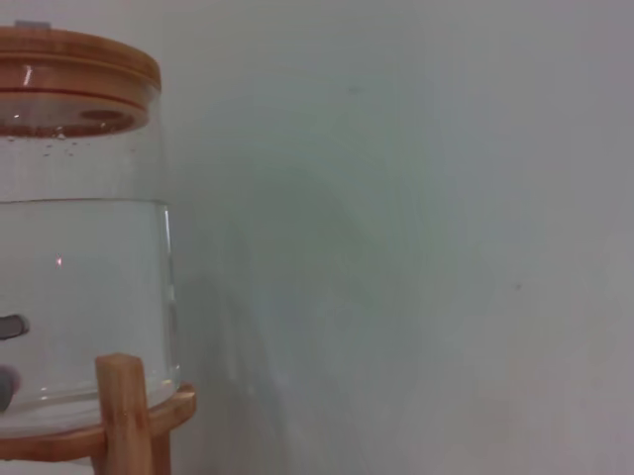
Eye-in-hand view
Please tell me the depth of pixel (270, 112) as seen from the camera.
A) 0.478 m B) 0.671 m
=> A)
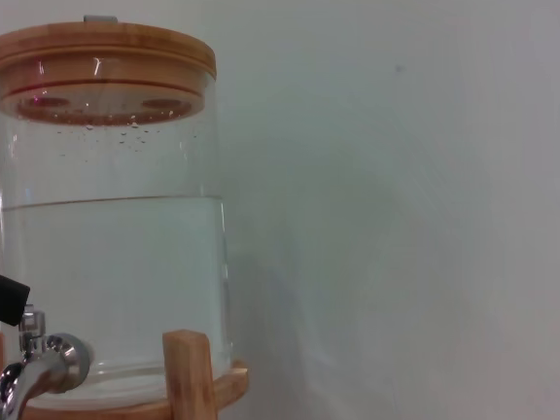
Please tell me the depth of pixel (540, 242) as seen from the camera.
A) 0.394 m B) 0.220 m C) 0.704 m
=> A)
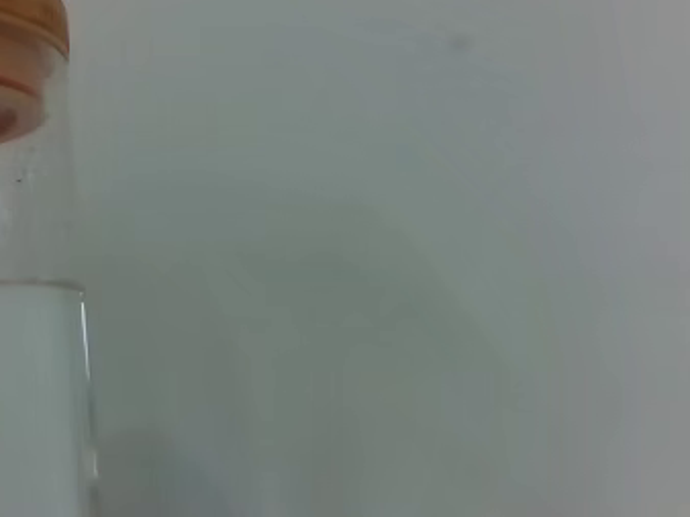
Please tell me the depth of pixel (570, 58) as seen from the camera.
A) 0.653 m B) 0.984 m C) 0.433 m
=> C)
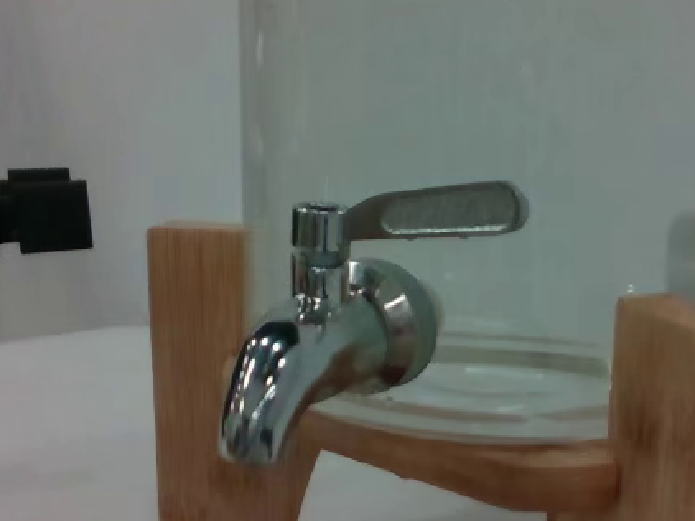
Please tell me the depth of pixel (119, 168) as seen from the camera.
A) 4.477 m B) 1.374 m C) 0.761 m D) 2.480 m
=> C)
